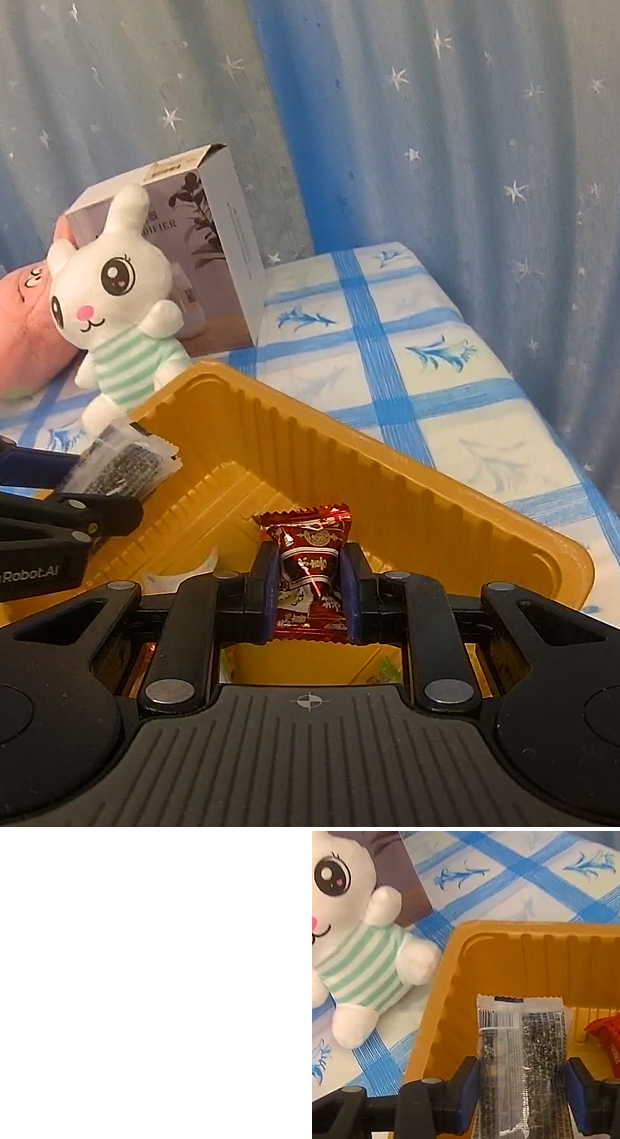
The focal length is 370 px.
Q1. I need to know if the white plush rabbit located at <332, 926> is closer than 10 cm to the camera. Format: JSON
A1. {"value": false}

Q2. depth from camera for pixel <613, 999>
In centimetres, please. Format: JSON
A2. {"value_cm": 25.2}

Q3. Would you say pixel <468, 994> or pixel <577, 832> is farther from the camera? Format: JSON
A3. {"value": "pixel <577, 832>"}

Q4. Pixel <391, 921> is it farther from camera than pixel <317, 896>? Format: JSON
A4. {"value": true}

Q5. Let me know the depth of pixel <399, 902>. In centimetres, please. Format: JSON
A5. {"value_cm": 27.5}

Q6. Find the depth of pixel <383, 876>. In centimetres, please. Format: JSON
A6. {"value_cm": 33.0}

